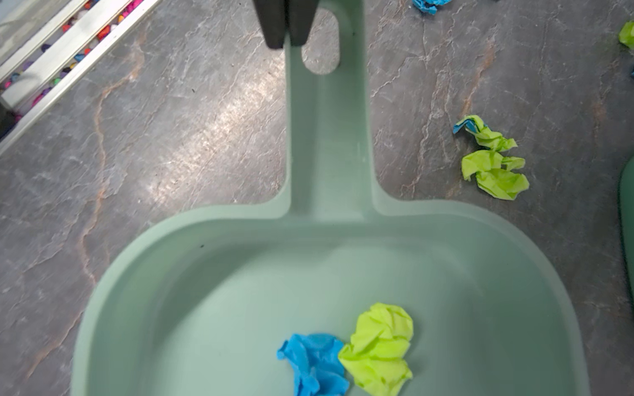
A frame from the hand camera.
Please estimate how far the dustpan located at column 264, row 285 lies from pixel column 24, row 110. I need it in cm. ~28 centimetres
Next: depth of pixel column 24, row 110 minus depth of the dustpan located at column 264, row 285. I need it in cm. ~11 centimetres
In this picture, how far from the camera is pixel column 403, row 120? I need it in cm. ~24 centimetres
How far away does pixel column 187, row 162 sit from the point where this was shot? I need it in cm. ~23 centimetres
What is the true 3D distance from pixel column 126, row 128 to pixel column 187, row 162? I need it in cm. ~6 centimetres
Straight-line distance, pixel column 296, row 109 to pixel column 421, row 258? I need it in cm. ~8 centimetres
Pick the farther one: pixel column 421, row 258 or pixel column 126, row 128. pixel column 126, row 128
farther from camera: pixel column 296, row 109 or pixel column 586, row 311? pixel column 586, row 311
